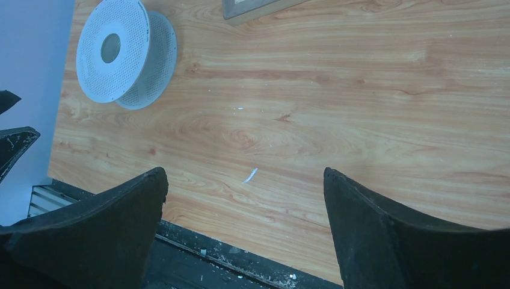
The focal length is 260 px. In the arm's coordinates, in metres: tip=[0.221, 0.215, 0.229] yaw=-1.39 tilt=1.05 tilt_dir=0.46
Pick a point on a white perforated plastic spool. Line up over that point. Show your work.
White perforated plastic spool: at (151, 84)
Where the gripper would land: (320, 172)
Error right in the picture ≈ -0.308 m
Error up in the picture ≈ 0.164 m
Picture right, in the arm's axes = (cos(yaw), sin(yaw)) = (cos(-1.39), sin(-1.39)) = (0.180, -0.984)
Picture up, in the arm's axes = (-sin(yaw), cos(yaw)) = (0.984, 0.180)
Move = error right × picture right + error up × picture up = -0.308 × (0.180, -0.984) + 0.164 × (0.984, 0.180) = (0.106, 0.333) m
Goal = tip + move = (0.221, 0.215) + (0.106, 0.333) = (0.327, 0.548) m
Length of the move = √(0.106² + 0.333²) = 0.349 m
Lined up before the move (within 0.02 m)? 0.349 ≥ 0.02, so no
